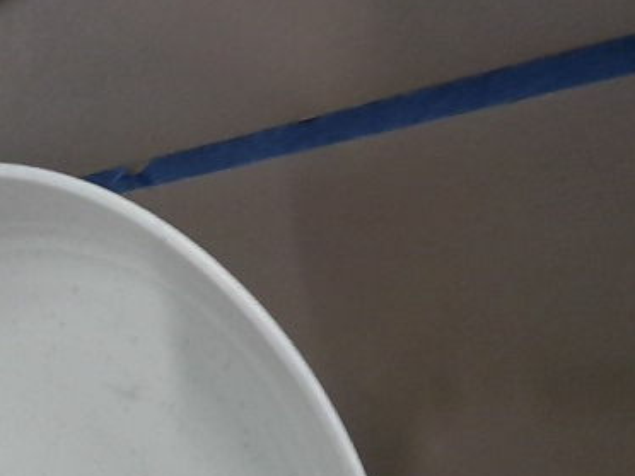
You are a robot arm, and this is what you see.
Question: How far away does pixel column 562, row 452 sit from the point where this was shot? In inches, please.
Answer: 8.7 inches

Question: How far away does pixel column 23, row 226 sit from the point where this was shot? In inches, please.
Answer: 7.8 inches

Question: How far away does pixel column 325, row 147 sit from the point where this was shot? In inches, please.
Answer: 9.9 inches

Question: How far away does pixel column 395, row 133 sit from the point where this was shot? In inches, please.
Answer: 9.4 inches

